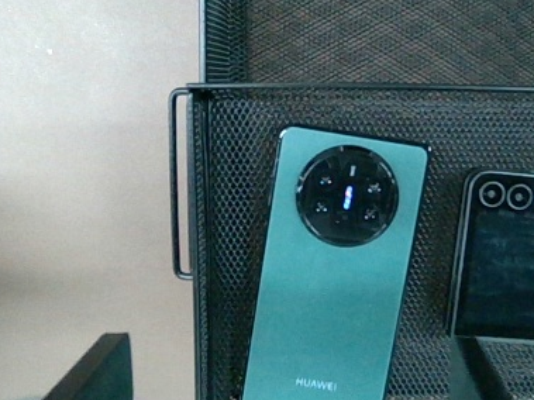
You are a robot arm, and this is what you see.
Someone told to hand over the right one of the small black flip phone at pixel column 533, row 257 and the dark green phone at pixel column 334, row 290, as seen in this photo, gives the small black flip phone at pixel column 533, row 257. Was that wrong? No.
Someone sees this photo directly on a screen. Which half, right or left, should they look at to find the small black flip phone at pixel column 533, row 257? Right.
